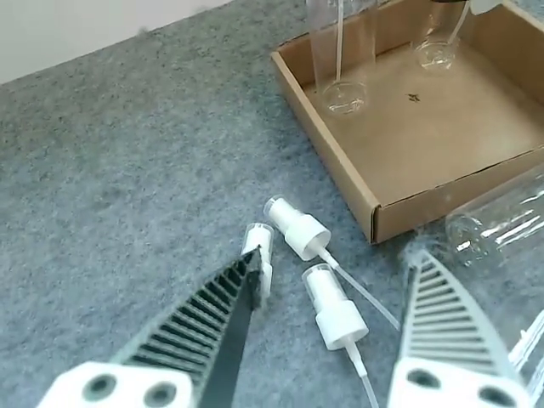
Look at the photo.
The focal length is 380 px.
Say whether pixel 81,390 is located less than 5in from the camera that shot this. True or false? true
What's the depth of pixel 195,175 in this frame? Report lengths in inches. A rough figure will do. About 12in from the camera.
Which sits closer to the camera, pixel 400,177 or pixel 37,58, in this frame? Pixel 400,177 is the nearer one.
What's the distance from my viewpoint to pixel 36,175? Report lengths in inches. A rough figure will do. Roughly 13in.
distance from camera to pixel 356,195? Report lengths in inches. A rough figure will do. Roughly 8in.
